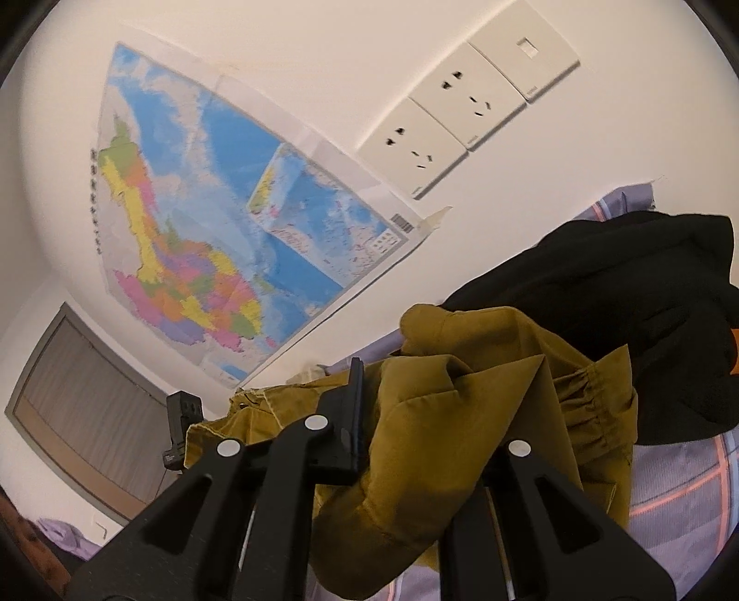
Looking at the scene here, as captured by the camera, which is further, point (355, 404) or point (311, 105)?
point (311, 105)

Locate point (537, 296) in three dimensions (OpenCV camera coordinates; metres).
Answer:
(0.168, -0.003, 0.248)

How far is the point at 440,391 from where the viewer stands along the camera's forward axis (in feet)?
0.276

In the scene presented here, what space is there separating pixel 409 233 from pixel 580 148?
0.231 metres

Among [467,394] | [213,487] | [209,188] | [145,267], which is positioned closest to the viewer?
[213,487]

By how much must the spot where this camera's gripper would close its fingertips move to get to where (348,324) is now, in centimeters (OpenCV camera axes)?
(-3.7, 0.6, 36.1)

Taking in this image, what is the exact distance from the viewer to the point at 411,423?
71 millimetres

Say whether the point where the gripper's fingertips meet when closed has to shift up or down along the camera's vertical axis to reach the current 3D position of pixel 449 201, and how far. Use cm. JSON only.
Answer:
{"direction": "up", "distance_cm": 14.6}

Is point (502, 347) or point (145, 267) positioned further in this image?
point (145, 267)

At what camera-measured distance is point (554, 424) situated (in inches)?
3.62

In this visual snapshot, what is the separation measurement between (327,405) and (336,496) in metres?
0.034

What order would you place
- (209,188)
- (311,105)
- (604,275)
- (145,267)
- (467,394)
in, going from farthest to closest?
(145,267)
(209,188)
(311,105)
(604,275)
(467,394)

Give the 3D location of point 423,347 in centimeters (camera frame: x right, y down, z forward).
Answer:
(6.1, 5.4, 31.2)

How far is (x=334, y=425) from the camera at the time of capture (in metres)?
0.081

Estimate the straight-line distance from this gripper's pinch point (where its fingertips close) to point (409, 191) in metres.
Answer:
0.235

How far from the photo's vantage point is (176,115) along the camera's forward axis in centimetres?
26.6

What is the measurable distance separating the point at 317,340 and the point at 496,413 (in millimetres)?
499

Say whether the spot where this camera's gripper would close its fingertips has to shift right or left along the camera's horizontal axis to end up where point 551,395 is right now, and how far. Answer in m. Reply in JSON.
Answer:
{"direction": "right", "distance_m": 0.073}

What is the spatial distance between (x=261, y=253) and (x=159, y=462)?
1655 millimetres

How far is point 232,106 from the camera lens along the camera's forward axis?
25.7 cm

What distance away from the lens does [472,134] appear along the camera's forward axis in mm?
233

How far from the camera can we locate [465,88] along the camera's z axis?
7.90 inches

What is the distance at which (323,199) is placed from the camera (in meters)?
0.333

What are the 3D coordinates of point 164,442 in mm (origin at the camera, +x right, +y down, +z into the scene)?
(-1221, 846, 1201)

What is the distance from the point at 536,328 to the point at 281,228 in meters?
0.338

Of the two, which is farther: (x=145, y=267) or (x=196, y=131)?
(x=145, y=267)

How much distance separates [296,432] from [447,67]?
0.961 feet
